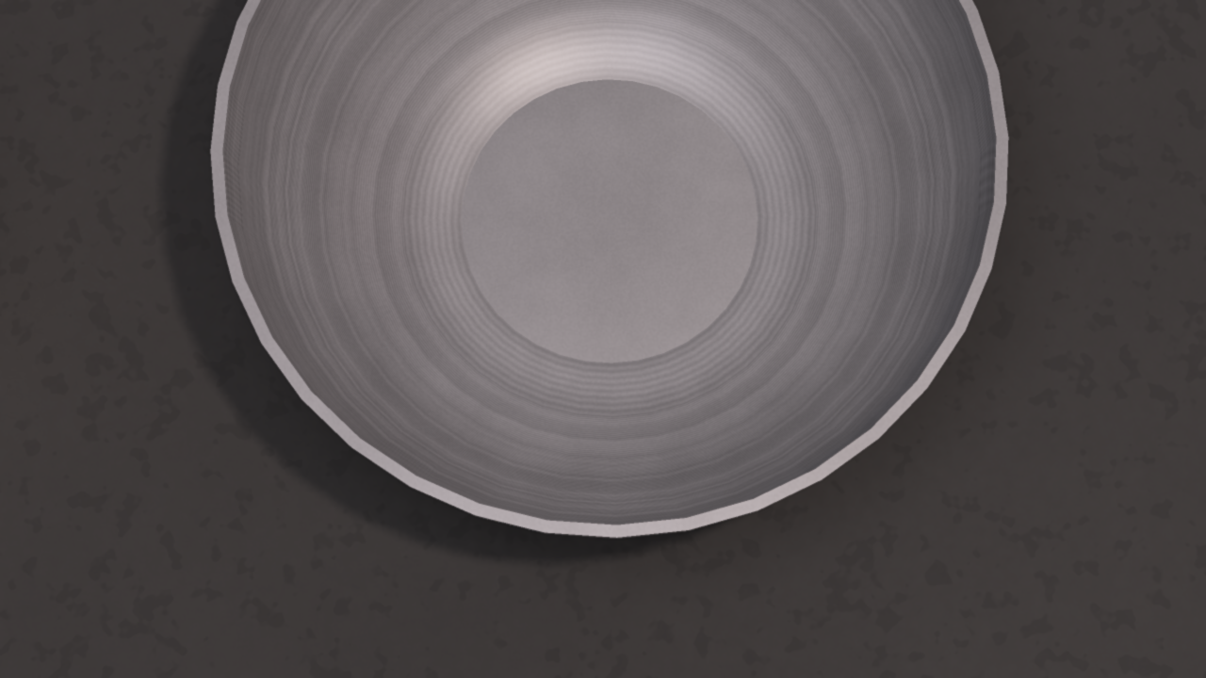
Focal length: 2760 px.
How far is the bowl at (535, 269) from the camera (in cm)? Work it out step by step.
Actual size ≈ 18.6 cm
Endpoints: (229, 269), (990, 269)
Apparent size = 990 - 229 = 761 px
Distance from the camera = focal length · actual size / apparent size = 2760 · 18.6 / 761 = 67.5 cm
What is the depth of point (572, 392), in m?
0.73
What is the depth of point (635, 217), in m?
0.75
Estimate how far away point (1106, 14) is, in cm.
76.6
